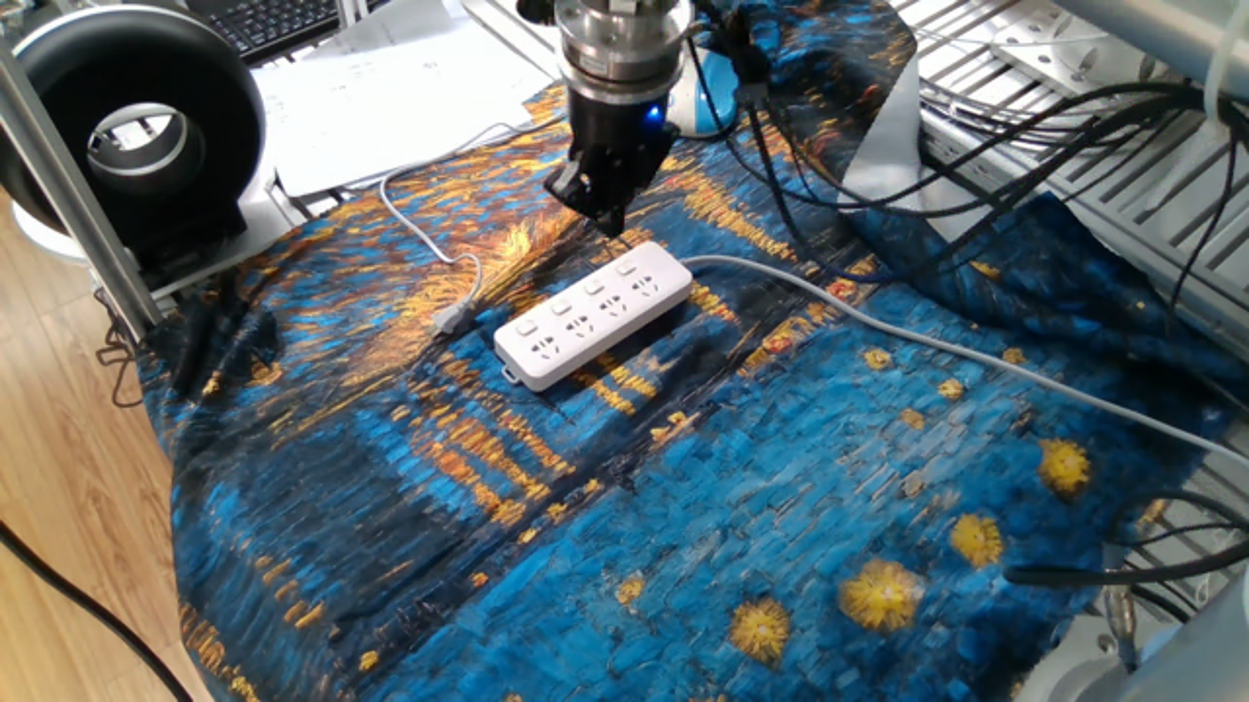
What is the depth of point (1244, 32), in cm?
33.4
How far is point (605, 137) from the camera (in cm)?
63.9
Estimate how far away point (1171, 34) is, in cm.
35.8
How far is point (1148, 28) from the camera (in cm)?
36.6
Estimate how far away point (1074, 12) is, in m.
0.400
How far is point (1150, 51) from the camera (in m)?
0.379
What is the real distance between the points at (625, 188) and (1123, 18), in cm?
40.4
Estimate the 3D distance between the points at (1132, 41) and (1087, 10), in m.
0.023
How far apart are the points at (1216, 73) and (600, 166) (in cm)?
41.1
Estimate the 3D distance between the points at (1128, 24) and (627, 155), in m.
0.381
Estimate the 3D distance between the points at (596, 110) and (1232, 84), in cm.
37.8
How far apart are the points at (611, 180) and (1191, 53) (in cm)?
40.8
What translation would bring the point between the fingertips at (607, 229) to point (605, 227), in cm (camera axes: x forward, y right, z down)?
-1.7, -0.1, 0.1
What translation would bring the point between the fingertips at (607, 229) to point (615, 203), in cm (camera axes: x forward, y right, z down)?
-4.3, 0.7, -1.5
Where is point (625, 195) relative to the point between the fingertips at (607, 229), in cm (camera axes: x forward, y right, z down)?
-4.0, 1.5, -2.1
